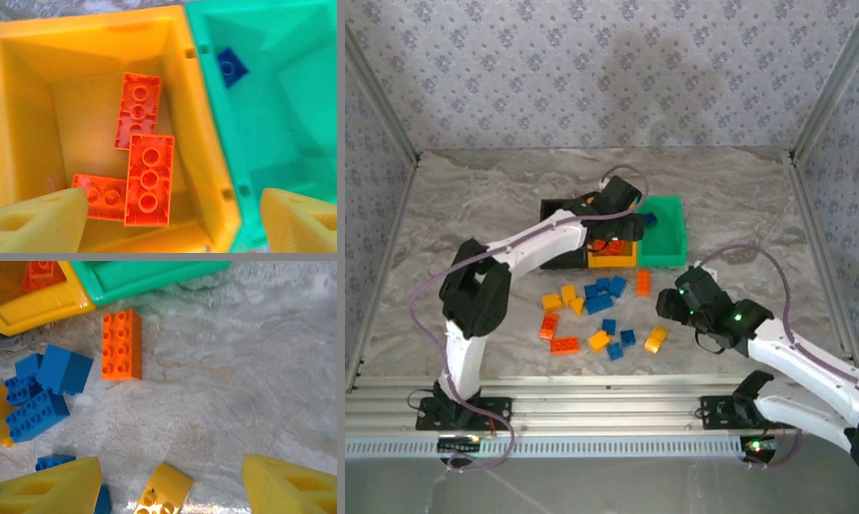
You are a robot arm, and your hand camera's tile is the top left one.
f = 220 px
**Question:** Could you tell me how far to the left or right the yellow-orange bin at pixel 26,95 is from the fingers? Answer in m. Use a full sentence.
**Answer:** The horizontal offset in the image from the tool tip to the yellow-orange bin at pixel 26,95 is 0.094 m left.

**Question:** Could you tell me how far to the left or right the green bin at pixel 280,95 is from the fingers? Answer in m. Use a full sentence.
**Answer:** The horizontal offset in the image from the tool tip to the green bin at pixel 280,95 is 0.112 m right.

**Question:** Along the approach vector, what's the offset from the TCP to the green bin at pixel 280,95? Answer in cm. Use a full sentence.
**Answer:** The axial distance from the jaws to the green bin at pixel 280,95 is 15.0 cm.

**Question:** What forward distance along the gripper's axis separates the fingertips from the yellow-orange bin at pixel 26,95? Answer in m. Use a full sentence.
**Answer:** Looking down the gripper's axis, the fingertips are behind the yellow-orange bin at pixel 26,95 by 0.063 m.

